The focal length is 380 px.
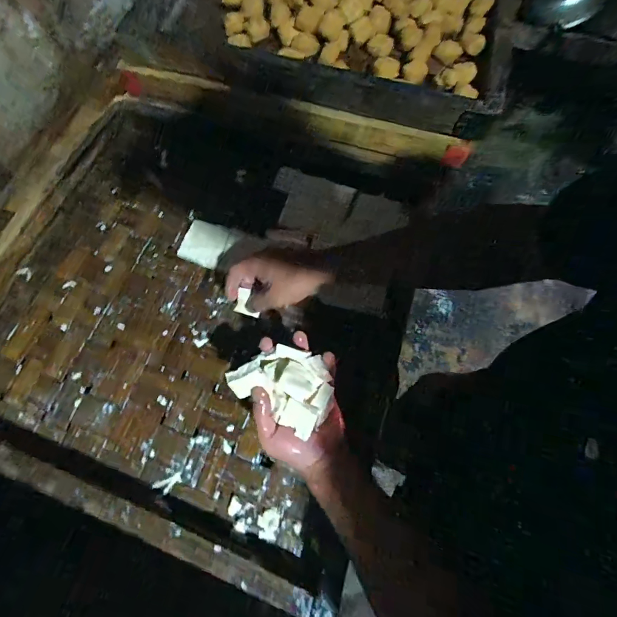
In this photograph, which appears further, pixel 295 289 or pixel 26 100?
pixel 26 100

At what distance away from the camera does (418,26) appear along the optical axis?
0.622 meters

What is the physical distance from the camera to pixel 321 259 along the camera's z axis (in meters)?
0.599

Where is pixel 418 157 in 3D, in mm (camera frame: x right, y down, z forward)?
(172, -246, 617)

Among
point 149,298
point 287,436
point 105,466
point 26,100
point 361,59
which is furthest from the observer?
point 26,100

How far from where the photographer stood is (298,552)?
0.483m

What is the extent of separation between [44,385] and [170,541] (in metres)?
0.273

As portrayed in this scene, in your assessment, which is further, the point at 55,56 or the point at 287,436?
the point at 55,56

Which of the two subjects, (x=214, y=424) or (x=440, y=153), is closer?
(x=214, y=424)

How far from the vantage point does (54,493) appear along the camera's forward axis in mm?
435

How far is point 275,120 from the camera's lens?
0.615m

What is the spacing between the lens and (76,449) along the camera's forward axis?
0.485 metres

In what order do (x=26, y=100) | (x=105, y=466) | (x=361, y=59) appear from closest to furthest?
(x=105, y=466), (x=361, y=59), (x=26, y=100)

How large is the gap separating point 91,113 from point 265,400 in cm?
93.9

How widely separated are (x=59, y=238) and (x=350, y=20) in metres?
0.598

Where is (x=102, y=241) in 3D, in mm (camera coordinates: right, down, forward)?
(-344, -114, 593)

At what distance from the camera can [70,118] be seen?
2.863ft

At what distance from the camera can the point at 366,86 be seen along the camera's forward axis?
0.550 metres

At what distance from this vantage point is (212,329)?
22.19 inches

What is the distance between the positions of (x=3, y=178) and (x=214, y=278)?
63.3cm

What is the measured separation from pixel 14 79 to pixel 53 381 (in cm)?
71.9

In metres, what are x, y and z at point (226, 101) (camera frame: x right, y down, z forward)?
(-0.140, -0.351, 0.600)

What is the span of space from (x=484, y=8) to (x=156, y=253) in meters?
0.700
